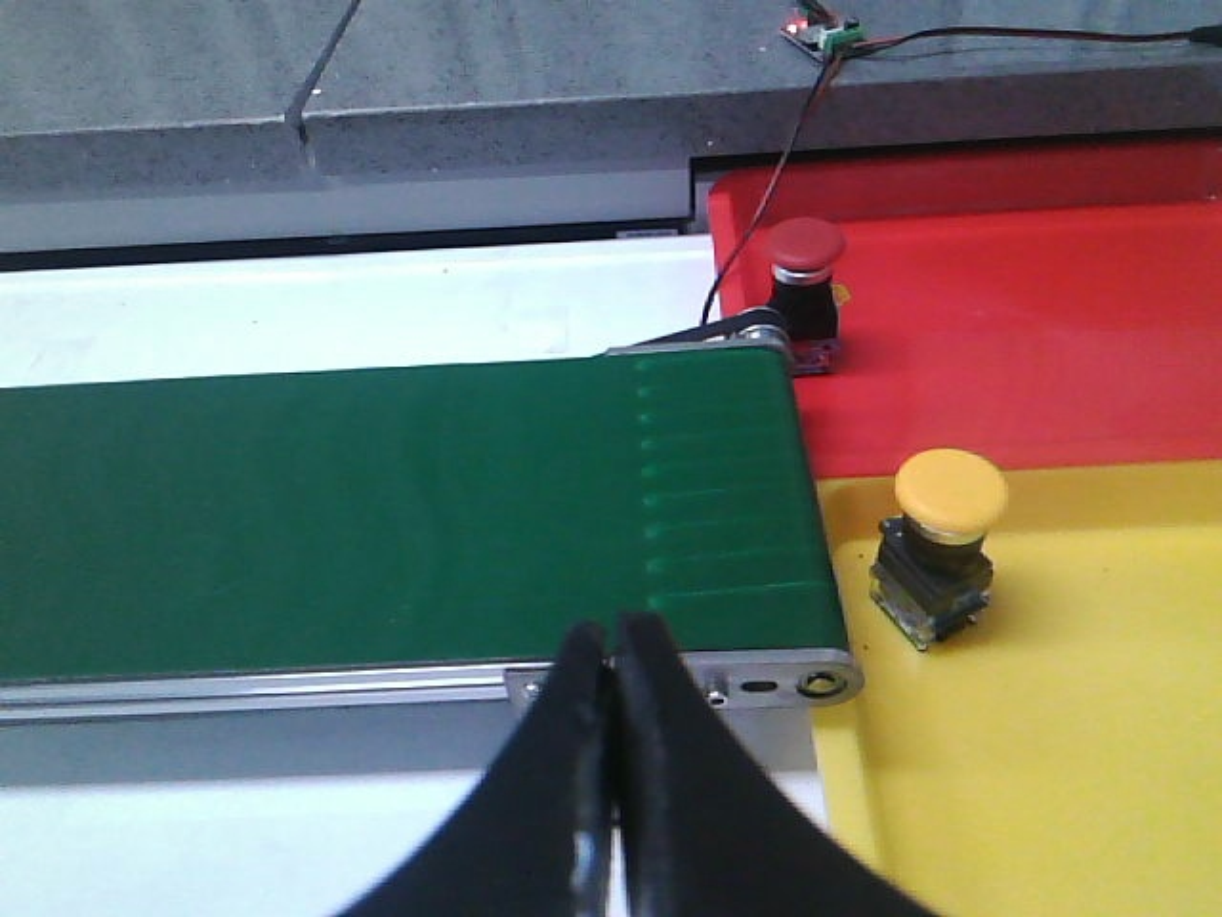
the red button at (804, 243) physical width - 3.5 cm
closer one (the red button at (804, 243), the yellow button at (948, 488)) - The yellow button
foreground pick, the yellow tray at (1028, 765) vs the red tray at (1033, 314) - The yellow tray
